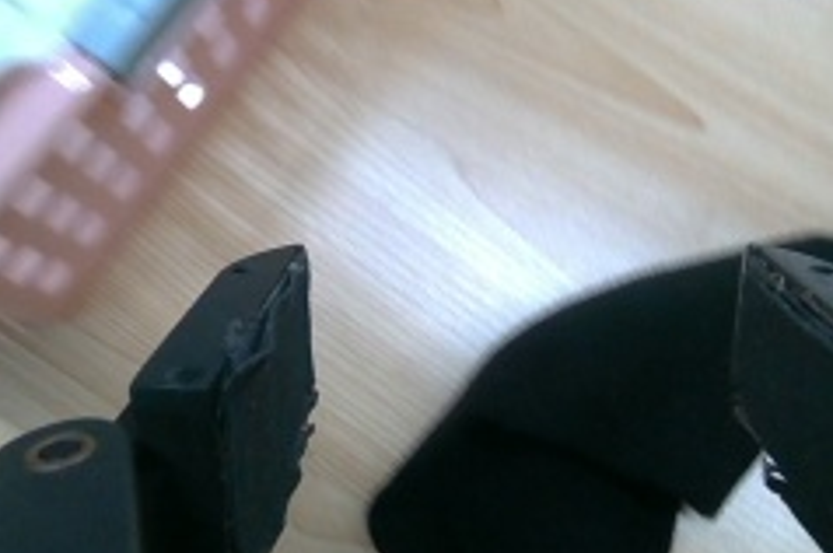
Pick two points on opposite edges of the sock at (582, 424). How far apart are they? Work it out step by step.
True size ~ 6.4 cm
Endpoints: (497, 354), (680, 505)
Size in pixels = sqrt((680 - 497)**2 + (505 - 354)**2) = 237 px
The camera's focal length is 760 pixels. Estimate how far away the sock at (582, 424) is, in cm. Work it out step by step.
Depth = focal length * true size / size in pixels = 760 * 6.4 / 237 = 20.5 cm
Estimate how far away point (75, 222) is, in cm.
18.9
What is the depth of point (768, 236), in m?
0.223
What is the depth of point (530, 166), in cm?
22.6
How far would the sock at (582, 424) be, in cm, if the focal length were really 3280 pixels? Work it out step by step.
Depth = focal length * true size / size in pixels = 3280 * 6.4 / 237 = 88.6 cm
